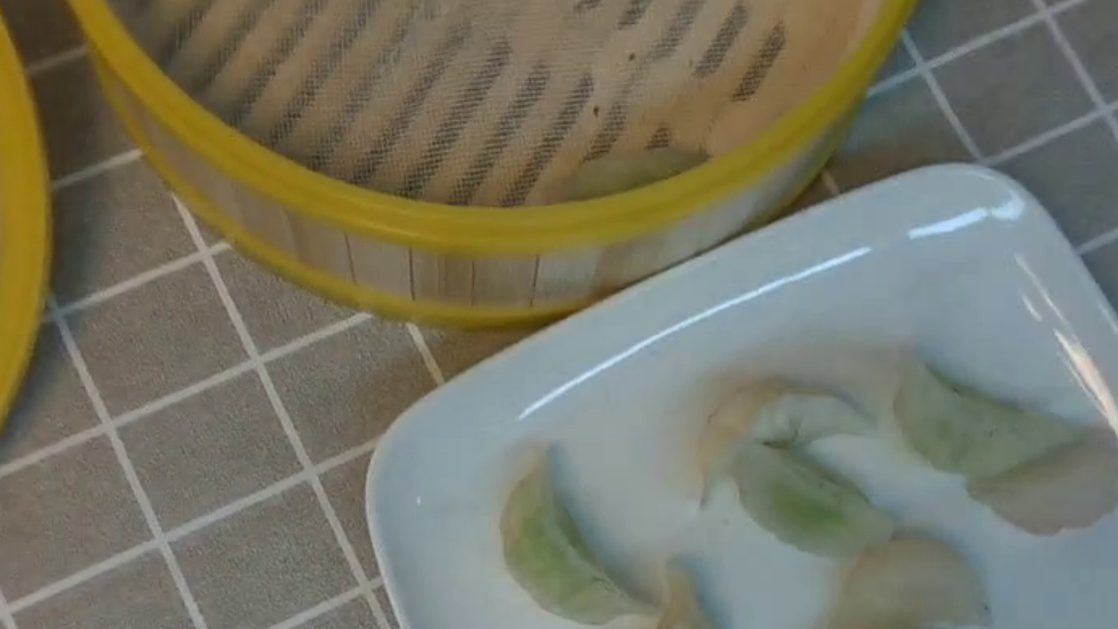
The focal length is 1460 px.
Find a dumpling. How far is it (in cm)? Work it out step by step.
Position in the image: (555, 568)
Opposite edges: (513, 488), (601, 622)
Size in pixels = √((601 − 513)² + (622 − 488)²) = 160 px
True size ≈ 4.6 cm
Depth = focal length × true size ÷ size in pixels = 1460 × 4.6 ÷ 160 = 42.0 cm
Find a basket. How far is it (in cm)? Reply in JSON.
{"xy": [368, 107], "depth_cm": 43.4}
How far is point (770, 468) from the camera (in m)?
0.421
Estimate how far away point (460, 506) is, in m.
0.423
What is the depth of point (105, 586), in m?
0.423
